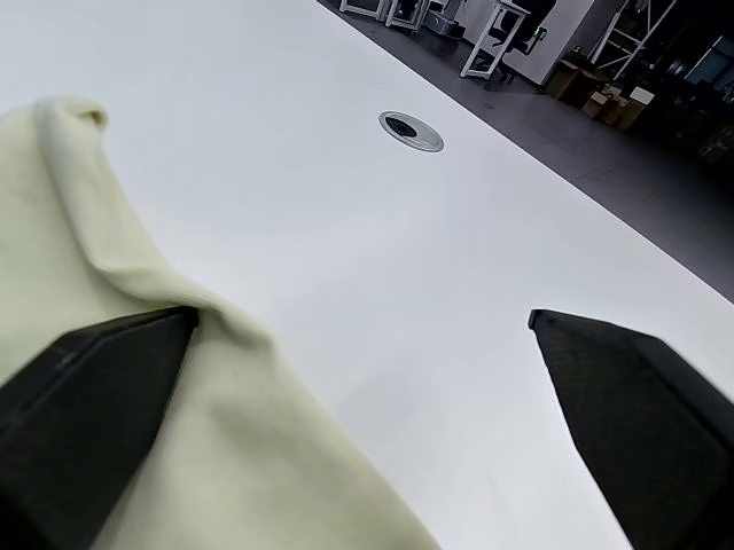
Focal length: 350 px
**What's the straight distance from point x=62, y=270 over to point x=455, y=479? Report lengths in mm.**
About 137 mm, straight-line.

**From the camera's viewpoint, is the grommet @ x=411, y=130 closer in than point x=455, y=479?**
nope

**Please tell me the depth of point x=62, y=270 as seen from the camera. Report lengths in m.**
Maybe 0.098 m.

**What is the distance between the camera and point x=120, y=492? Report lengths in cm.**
Maybe 6.9 cm.

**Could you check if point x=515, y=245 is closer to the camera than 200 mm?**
nope

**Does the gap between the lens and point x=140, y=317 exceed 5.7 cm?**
yep

